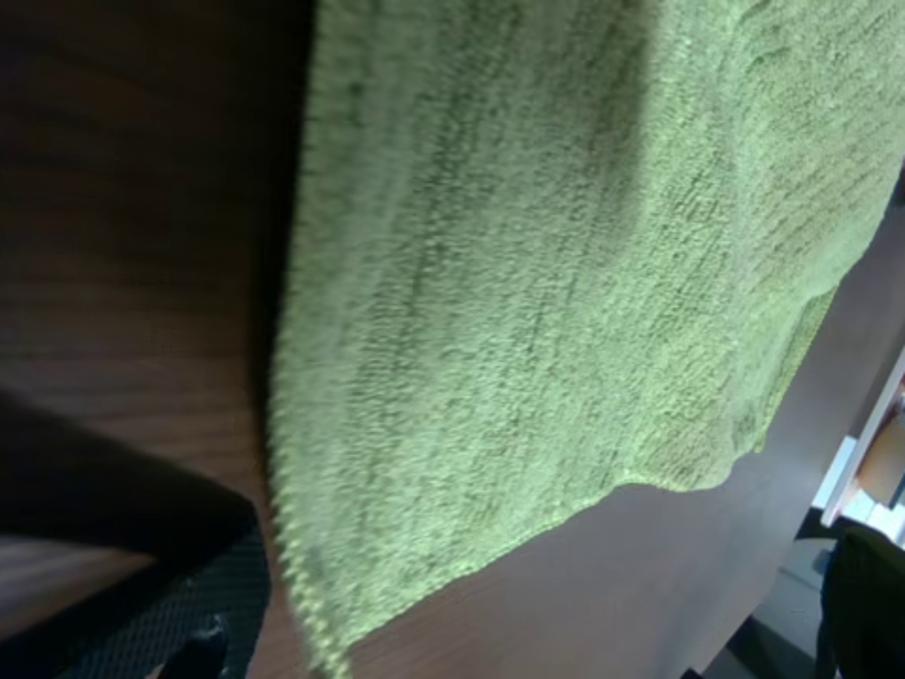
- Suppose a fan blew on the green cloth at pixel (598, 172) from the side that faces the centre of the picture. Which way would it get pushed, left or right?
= right
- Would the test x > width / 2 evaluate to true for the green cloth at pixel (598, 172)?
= yes
